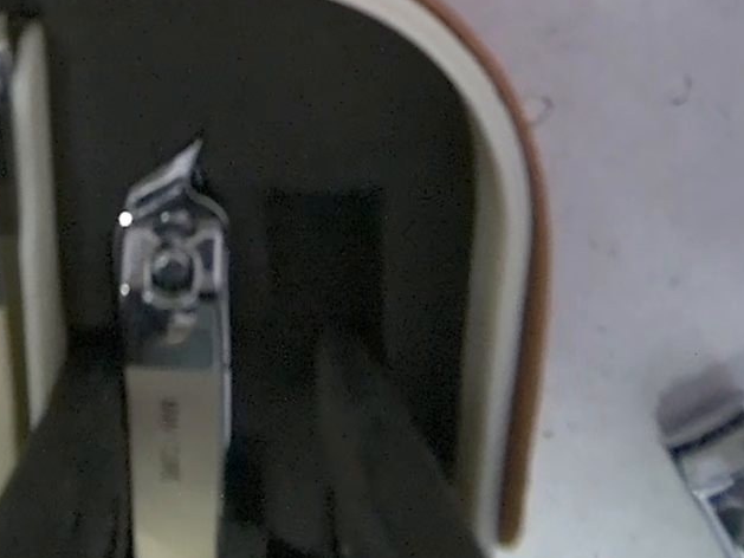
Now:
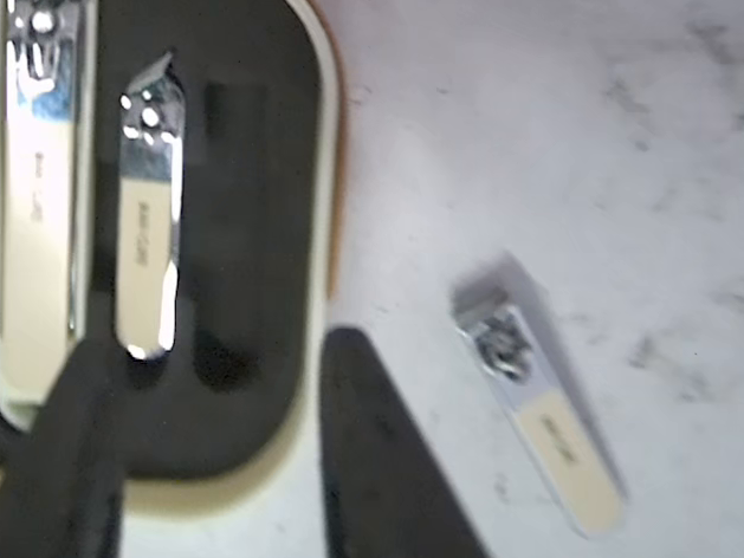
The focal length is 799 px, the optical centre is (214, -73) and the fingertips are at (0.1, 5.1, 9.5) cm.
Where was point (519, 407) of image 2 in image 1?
out of view
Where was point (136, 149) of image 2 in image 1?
[146, 319]
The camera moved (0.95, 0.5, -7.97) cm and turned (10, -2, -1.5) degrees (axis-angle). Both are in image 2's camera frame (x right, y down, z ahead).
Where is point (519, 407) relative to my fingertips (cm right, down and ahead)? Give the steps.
Match in image 1: out of view, so can't triangulate
Depth by eye ≈ 16.5 cm
Right of the camera ≈ 6.3 cm
Down from the camera ≈ 9.3 cm
Offset = (right, down, depth) − fingertips = (6.3, 9.3, 16.5) − (0.1, 5.1, 9.5) = (6.2, 4.2, 7.0) cm
If I closed now, would that point be between the fingertips? no
